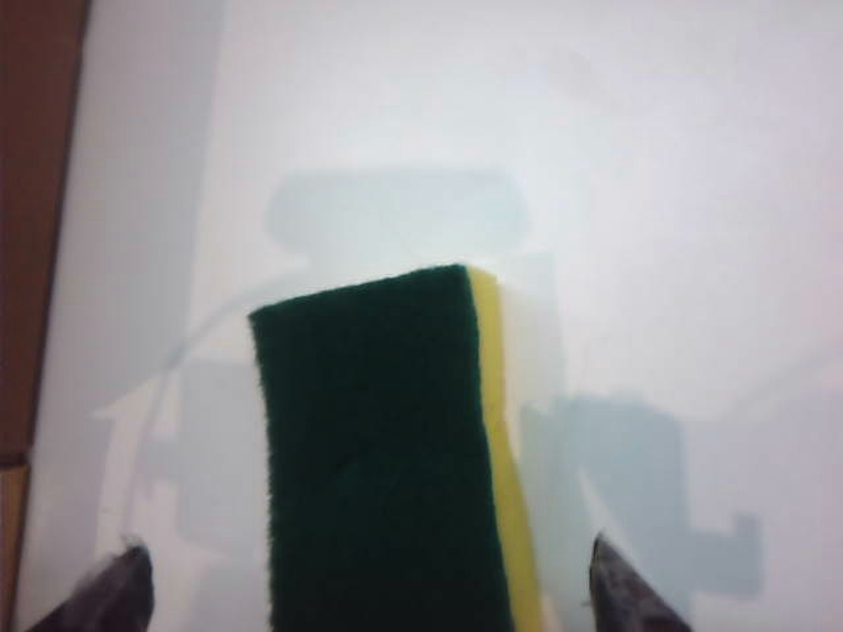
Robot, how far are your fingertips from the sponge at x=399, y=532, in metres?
Roughly 0.06 metres.
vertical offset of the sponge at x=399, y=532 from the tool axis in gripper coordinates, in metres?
Down: 0.05 metres.
